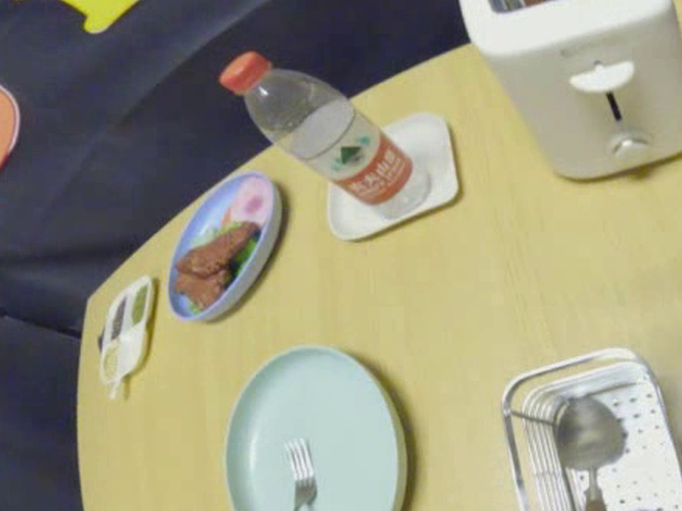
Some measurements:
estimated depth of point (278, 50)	69 cm.
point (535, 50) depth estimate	24 cm.
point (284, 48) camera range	69 cm.
